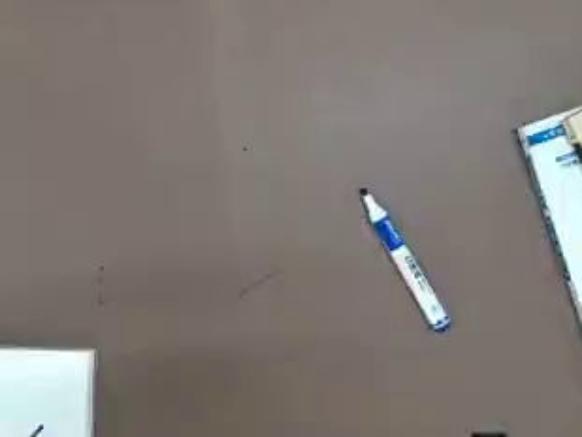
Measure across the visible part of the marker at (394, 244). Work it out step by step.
Actual span ≈ 13.6 cm
Edge pixels: (363, 189), (444, 330)
Span in the image = √((444 - 363)² + (330 - 189)²) = 163 px
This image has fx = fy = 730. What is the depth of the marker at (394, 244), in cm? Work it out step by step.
Distance = focal length · actual span / span in the image = 730 · 13.6 / 163 = 60.9 cm
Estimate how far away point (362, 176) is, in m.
0.619
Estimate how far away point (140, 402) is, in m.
0.614
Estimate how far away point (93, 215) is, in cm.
61.4
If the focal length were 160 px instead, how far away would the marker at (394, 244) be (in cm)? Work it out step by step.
Distance = focal length · actual span / span in the image = 160 · 13.6 / 163 = 13.3 cm
